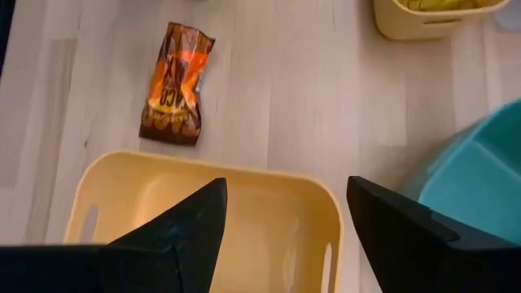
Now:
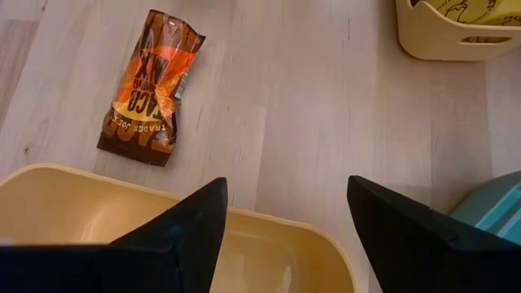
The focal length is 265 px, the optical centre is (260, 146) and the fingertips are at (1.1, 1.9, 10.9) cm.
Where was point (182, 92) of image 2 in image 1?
[201, 86]
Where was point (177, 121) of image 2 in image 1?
[200, 109]
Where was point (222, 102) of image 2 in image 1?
[234, 90]
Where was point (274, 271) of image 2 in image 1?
[284, 215]
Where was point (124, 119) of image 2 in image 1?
[158, 112]
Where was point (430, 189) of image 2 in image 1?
[405, 146]
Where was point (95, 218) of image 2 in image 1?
[149, 186]
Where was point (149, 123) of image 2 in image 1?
[178, 114]
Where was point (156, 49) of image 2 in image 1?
[178, 54]
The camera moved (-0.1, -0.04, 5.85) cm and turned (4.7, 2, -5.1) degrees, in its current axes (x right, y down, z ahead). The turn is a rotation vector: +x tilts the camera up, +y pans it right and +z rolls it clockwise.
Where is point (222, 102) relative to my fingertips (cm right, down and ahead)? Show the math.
In image 1: (234, 90)
Lens distortion: small
Corrected for the turn = (234, 90) rotated by (-4.7, -2, 5.1) degrees = (229, 110)
Disparity in y = 110 − 102 = 8 px, too small to triangulate
Estimated depth ≈ 23.7 cm
Right of the camera = (x − centre x) × depth / focal length = (222 − 260) × 23.7 / 265 = -3.4 cm
Down from the camera = (y − centre y) × depth / focal length = (102 − 146) × 23.7 / 265 = -3.9 cm
From the fingertips = (right, down, depth) − fingertips = (-3.4, -3.9, 23.7) − (1.1, 1.9, 10.9) = (-4.5, -5.8, 12.8) cm
If I closed now, would that point be between the fingertips? no
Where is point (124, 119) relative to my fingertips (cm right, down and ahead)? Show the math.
In image 1: (158, 112)
Lens distortion: small
Corrected for the turn = (158, 112) rotated by (-4.7, -2, 5.1) degrees = (151, 124)
Disparity in x = 151 − 124 = 27 px
Pixels from centre = 151 − 260 = -109 px
Depth = (focal length × move right − pixels from centre × move ahead) / disparity = (265 × (-0.1) − (-109) × 5.85) / 27 = (-26.5 − (-637.65)) / 27 = 611.15 / 27 = 22.6 cm
Right of the camera ≈ -11.7 cm
Down from the camera ≈ -2.4 cm
From the fingertips = (right, down, depth) − fingertips = (-11.7, -2.4, 22.6) − (1.1, 1.9, 10.9) = (-12.8, -4.3, 11.7) cm
If I closed now, would that point be between the fingertips? no
